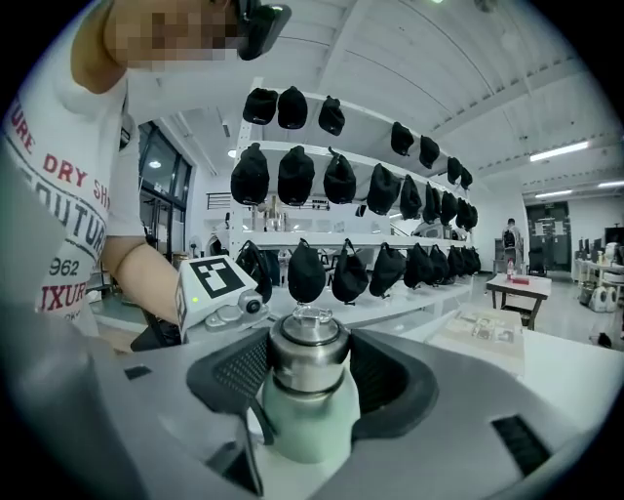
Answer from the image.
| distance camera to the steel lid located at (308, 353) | 86mm |
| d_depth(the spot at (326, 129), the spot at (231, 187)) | 110mm |
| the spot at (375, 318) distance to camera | 708mm |
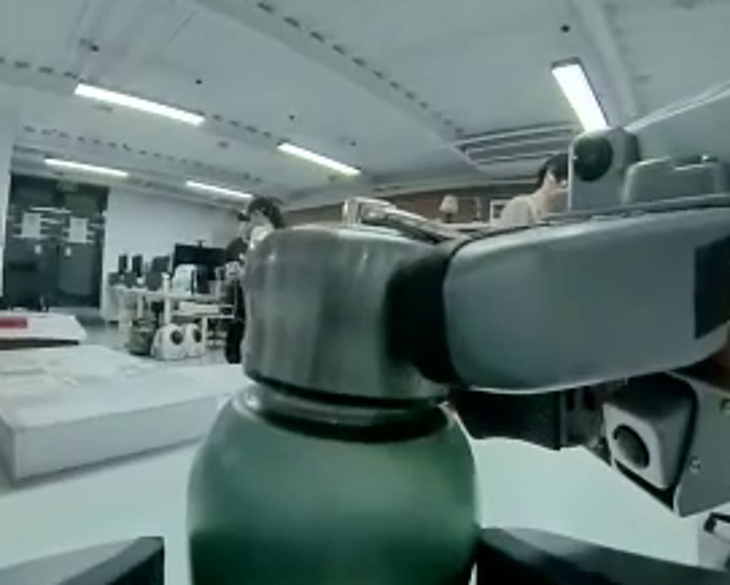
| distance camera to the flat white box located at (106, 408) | 236mm |
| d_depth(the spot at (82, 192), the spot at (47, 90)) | 1206mm |
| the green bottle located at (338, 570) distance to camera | 55mm |
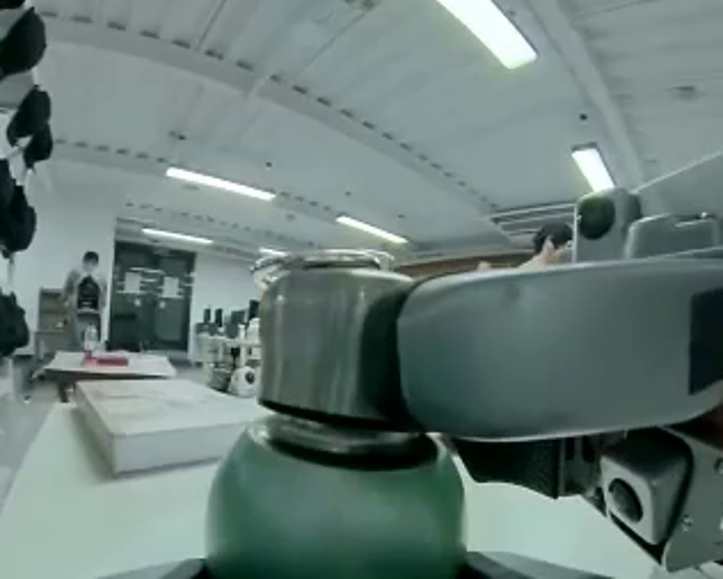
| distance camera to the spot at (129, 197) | 4567mm |
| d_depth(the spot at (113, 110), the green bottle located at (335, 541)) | 2802mm |
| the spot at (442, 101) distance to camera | 2826mm |
